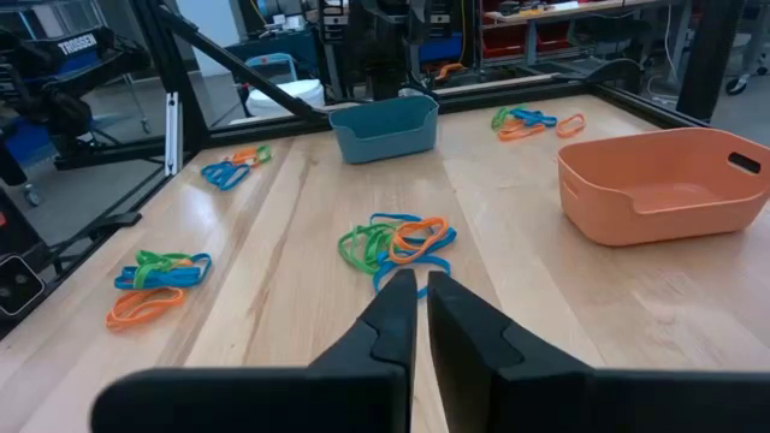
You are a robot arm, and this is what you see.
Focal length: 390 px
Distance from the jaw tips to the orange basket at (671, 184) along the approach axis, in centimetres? About 27.2 centimetres.
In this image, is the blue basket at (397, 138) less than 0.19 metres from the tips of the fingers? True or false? false
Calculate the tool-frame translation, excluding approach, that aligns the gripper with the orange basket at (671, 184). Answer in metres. The alignment correction needed for the orange basket at (671, 184) in gripper coordinates is 0.270 metres right and 0.047 metres down.
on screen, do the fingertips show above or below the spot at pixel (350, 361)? In the image, the fingertips are above the spot at pixel (350, 361).
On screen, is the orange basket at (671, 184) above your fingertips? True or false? True.
